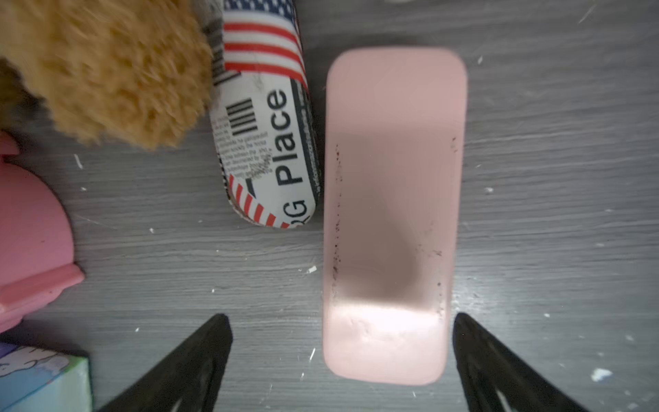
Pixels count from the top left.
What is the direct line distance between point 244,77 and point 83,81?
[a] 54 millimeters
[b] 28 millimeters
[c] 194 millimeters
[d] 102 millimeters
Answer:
[a]
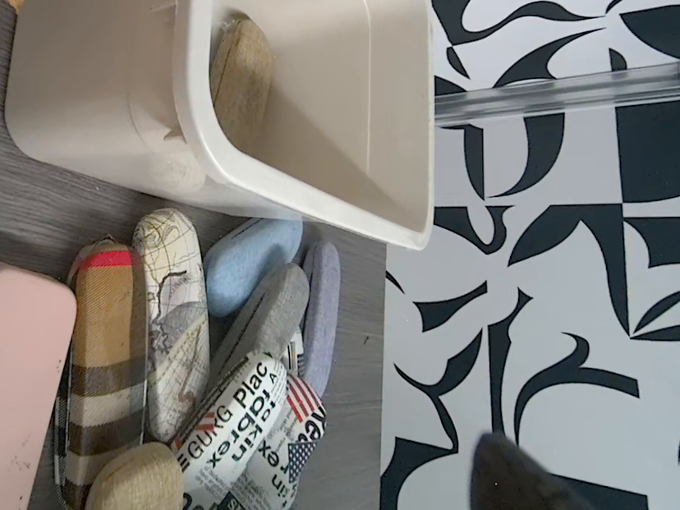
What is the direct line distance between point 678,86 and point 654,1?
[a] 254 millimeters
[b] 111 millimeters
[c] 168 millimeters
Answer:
[c]
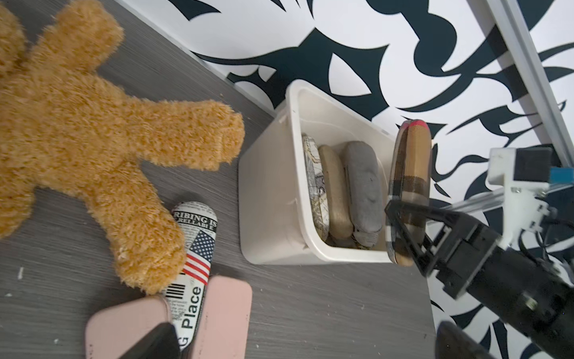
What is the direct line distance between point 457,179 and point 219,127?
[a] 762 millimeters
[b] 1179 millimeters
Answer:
[a]
